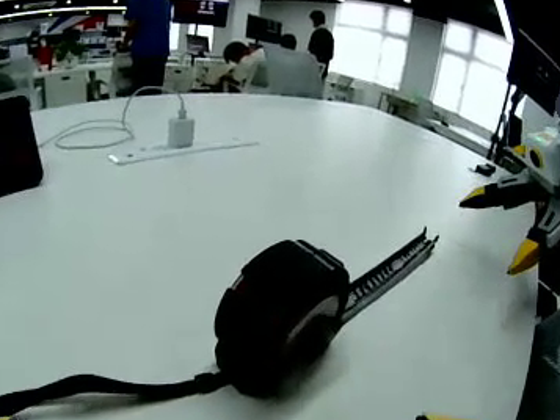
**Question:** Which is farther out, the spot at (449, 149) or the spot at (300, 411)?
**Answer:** the spot at (449, 149)

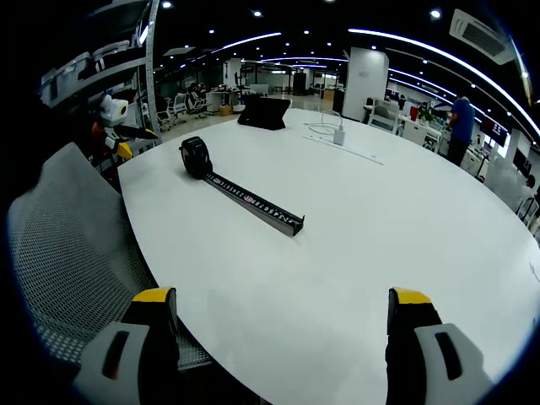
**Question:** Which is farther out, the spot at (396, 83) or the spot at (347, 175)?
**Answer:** the spot at (396, 83)

